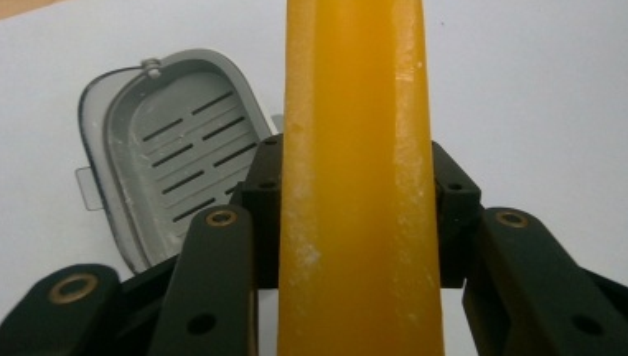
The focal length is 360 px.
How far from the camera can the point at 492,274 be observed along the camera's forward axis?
68 mm

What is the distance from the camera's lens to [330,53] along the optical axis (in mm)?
79

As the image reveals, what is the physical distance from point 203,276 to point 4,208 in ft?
0.70

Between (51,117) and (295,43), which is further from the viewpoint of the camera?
(51,117)

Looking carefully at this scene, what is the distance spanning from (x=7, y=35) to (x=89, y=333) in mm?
270

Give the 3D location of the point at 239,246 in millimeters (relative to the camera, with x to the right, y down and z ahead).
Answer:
(-14, 13, 69)

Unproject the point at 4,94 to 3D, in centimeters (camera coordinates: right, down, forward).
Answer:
(-19.1, -5.1, 22.1)

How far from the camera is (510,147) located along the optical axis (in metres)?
0.25

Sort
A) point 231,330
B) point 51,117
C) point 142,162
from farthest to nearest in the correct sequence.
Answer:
1. point 51,117
2. point 142,162
3. point 231,330

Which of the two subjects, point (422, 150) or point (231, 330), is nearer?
point (231, 330)

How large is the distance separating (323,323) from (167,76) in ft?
0.57

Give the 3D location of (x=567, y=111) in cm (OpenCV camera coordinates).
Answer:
(19.5, -5.1, 26.7)

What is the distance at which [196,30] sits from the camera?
24.8 cm

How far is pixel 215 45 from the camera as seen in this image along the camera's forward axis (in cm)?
24.6

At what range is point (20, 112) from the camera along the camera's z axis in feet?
0.72

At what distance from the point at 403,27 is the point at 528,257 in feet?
0.18

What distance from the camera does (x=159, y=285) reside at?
73 millimetres

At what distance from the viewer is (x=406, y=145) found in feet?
0.25

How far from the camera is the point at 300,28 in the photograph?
0.08 metres

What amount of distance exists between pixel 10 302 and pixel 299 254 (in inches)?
8.06

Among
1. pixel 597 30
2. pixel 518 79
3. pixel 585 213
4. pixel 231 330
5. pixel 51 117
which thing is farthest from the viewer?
pixel 597 30

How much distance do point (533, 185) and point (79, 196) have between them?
0.29 meters
